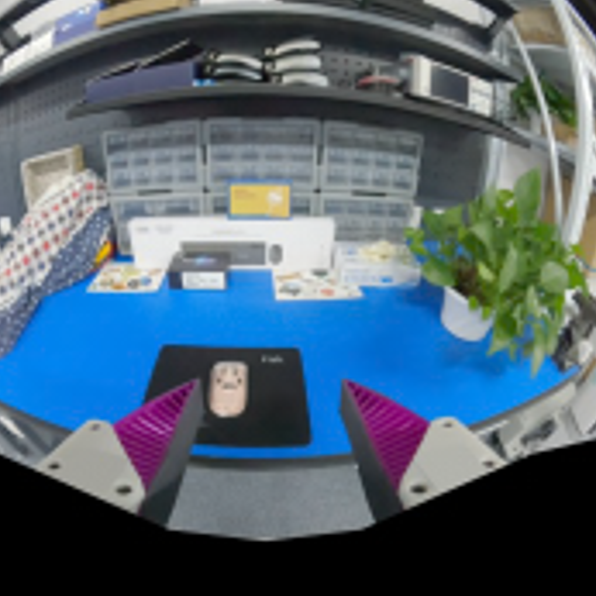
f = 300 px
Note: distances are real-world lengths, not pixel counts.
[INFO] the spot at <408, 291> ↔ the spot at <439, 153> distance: 515 mm
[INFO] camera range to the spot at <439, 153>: 861 mm
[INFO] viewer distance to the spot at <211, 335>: 574 mm
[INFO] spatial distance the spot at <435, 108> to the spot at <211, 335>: 678 mm
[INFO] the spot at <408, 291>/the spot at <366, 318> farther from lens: the spot at <408, 291>
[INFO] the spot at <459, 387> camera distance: 488 mm
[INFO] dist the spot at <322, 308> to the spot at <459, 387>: 347 mm
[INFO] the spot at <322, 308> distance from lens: 674 mm
